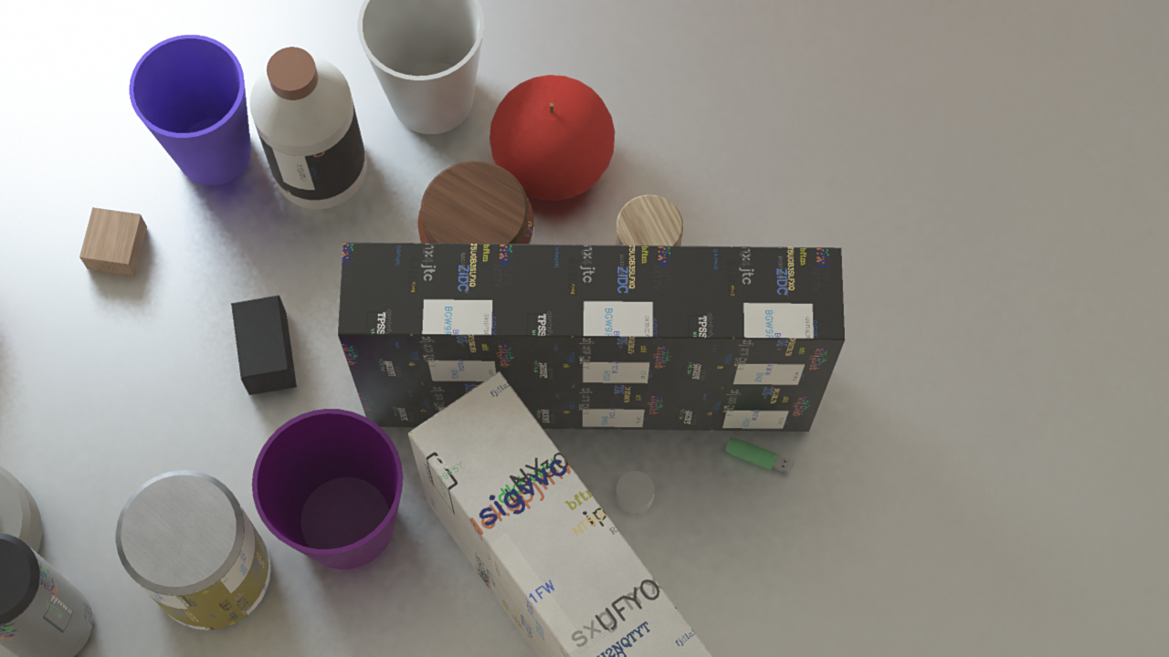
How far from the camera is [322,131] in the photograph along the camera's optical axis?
119.8 centimetres

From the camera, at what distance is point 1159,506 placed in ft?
4.02

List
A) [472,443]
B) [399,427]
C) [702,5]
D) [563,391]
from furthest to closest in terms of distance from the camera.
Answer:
[702,5], [399,427], [563,391], [472,443]

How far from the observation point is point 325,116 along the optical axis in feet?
3.92

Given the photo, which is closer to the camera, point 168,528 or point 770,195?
point 168,528

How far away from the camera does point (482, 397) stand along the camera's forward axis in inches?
42.75

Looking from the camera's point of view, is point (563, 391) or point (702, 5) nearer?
point (563, 391)

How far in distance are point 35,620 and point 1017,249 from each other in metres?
0.67

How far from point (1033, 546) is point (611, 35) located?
1.474ft

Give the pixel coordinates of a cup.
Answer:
(194,101)

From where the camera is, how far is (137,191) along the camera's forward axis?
51.01 inches

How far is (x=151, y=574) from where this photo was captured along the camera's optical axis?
43.09 inches

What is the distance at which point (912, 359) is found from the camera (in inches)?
49.50

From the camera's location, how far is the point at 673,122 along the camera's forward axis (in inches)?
51.77

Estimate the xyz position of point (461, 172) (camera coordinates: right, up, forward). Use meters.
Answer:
(-0.076, 0.097, 1.193)

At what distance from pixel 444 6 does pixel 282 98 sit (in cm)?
14.6

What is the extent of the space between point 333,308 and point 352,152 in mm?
104

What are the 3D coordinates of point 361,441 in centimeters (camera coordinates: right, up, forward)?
(-13.6, -6.8, 116.8)
